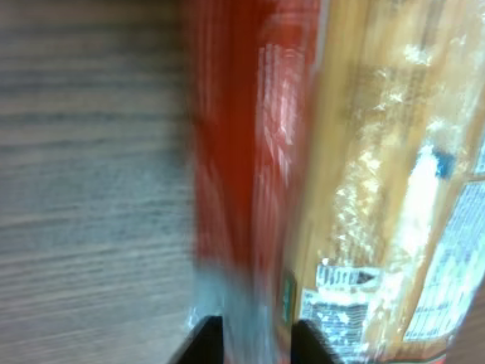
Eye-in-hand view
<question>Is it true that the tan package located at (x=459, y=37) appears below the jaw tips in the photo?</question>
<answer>No.</answer>
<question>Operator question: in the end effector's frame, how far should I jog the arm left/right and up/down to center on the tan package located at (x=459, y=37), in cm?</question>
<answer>Right 4.7cm and up 6.4cm.</answer>
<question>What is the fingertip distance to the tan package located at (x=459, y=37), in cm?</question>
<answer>Roughly 8.5cm.</answer>
